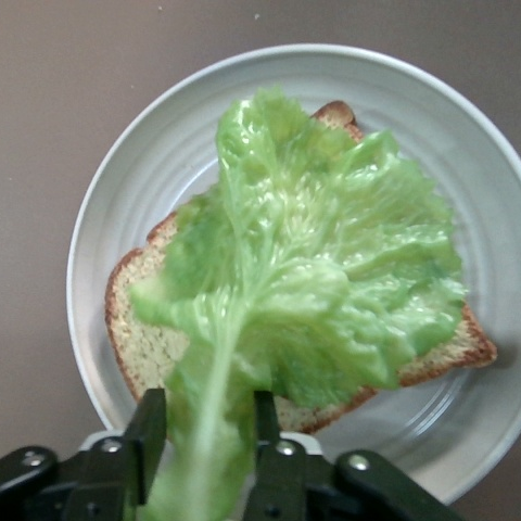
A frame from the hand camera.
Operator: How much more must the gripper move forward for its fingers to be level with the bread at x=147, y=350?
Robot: 2.8 centimeters
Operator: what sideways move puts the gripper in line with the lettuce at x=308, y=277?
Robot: 3.5 centimeters right
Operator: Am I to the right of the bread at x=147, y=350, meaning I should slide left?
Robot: Yes
